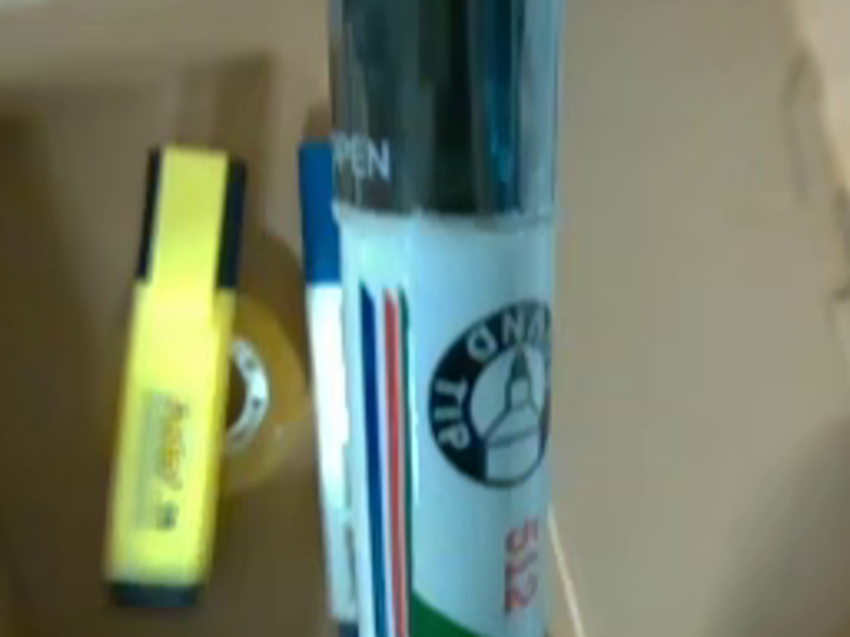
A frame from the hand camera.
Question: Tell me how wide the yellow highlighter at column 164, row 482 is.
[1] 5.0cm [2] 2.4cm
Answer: 2

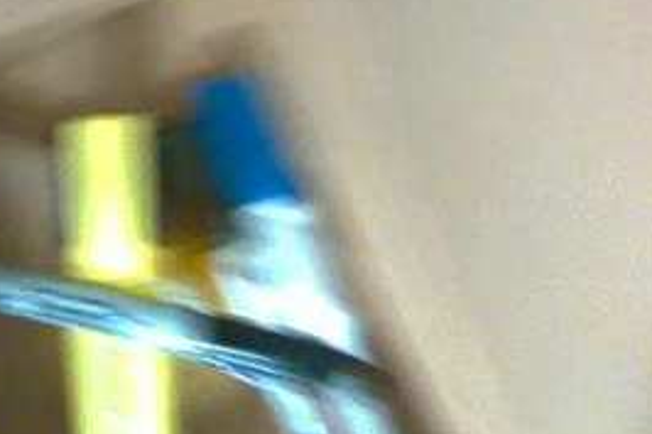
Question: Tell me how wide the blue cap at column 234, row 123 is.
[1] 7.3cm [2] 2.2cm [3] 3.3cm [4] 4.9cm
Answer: 2

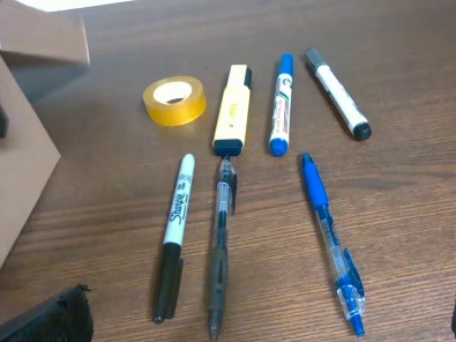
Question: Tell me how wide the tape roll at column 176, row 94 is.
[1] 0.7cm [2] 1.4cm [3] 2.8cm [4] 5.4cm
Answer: 4

